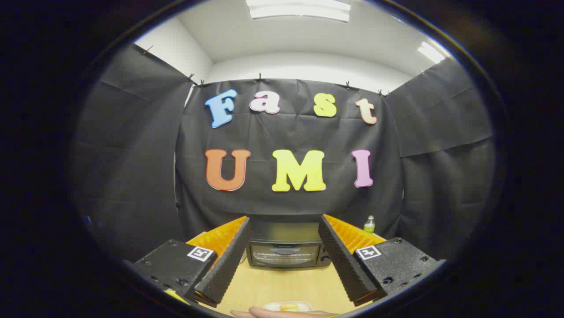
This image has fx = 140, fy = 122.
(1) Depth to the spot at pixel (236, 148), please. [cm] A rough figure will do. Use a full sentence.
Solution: The picture puts the spot at pixel (236, 148) at a depth of 92 cm.
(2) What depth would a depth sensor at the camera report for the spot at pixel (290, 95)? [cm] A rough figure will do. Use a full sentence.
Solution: The distance between the camera and the spot at pixel (290, 95) comes out to 107 cm.
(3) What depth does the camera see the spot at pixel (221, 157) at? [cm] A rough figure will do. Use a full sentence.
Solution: In this image, the depth of the spot at pixel (221, 157) is roughly 89 cm.
